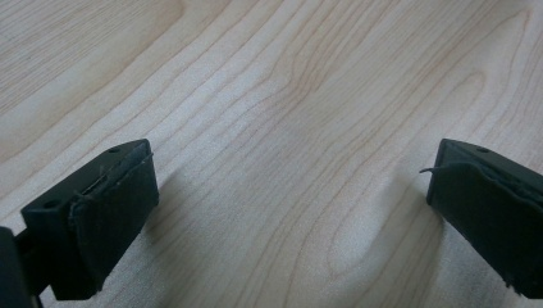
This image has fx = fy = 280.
point (201, 32) depth from viewpoint: 12.2 centimeters
point (201, 32) to point (254, 66) straight line: 3.0 centimeters
point (414, 180) depth from viewpoint: 9.8 centimeters
measured depth of point (246, 32): 12.2 centimeters
point (268, 62) depth value: 11.7 centimeters
point (254, 66) depth: 11.6 centimeters
